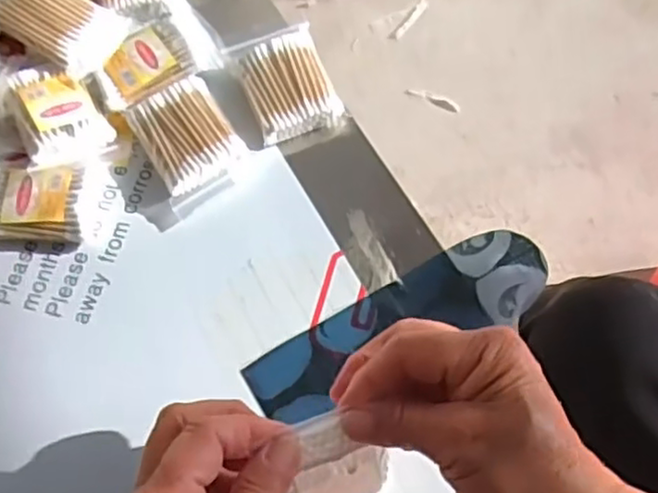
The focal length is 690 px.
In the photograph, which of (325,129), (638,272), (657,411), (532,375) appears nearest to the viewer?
(532,375)

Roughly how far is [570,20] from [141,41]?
0.783m

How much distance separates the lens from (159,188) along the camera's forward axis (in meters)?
0.474

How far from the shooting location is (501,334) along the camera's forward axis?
0.943 feet

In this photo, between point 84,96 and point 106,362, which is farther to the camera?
point 84,96

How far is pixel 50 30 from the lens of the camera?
494 millimetres

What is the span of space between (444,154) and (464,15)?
257 mm

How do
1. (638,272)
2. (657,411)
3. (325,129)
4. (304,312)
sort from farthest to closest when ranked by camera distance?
(638,272) > (325,129) > (304,312) > (657,411)

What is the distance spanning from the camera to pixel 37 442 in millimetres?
420

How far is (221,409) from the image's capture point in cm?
31.3

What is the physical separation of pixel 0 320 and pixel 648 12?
100.3cm

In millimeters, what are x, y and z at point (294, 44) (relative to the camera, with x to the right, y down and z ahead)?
(-24, -143, 493)

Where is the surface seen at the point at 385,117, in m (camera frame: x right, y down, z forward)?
(0.084, -0.191, 1.022)

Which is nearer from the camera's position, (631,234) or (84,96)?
(84,96)

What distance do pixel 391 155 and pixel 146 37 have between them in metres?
0.537

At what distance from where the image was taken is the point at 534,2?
109.0 cm

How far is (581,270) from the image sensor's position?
0.915m

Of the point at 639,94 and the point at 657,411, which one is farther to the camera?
the point at 639,94

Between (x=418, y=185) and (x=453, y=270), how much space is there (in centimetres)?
55.1

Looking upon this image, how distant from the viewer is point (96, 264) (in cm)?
45.9

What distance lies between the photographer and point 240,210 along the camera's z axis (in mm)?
464

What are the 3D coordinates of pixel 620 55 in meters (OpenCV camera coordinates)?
(0.436, -0.285, 1.021)

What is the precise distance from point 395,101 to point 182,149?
61.6cm
